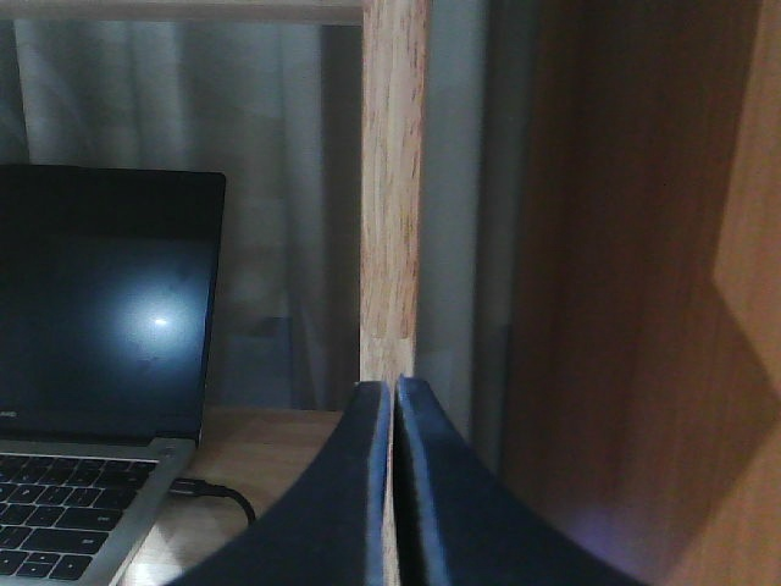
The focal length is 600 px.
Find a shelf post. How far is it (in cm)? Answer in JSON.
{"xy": [391, 183], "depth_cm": 21.3}
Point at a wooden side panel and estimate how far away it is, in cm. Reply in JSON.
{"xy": [635, 270], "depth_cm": 40.0}
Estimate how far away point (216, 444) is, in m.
0.482
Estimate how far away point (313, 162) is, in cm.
58.3
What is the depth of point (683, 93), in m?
0.345
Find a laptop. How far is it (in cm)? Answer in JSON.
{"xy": [99, 318], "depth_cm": 49.0}
